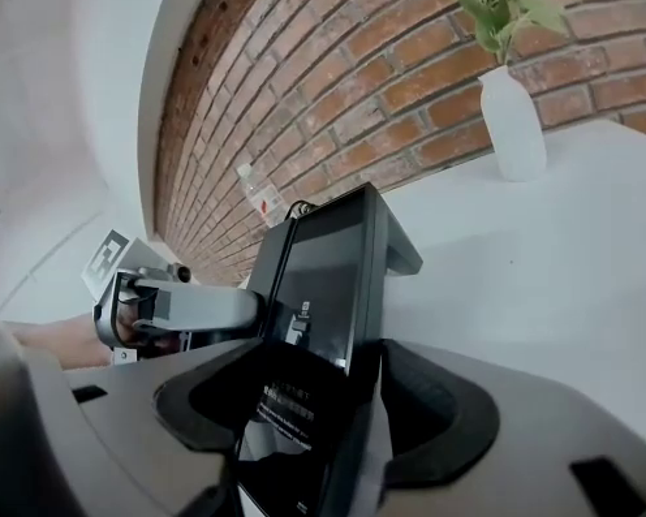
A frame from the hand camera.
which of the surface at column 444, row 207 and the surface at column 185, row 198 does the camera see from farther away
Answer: surface at column 185, row 198
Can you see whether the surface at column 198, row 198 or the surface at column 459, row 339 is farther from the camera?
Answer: surface at column 198, row 198
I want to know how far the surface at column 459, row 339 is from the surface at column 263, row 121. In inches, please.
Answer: 23.4
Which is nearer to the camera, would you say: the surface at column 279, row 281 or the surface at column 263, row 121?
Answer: surface at column 279, row 281
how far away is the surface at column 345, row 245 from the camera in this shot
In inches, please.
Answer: 4.3
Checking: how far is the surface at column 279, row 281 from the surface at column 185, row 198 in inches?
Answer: 46.9
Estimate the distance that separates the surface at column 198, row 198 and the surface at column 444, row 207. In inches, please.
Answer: 41.2
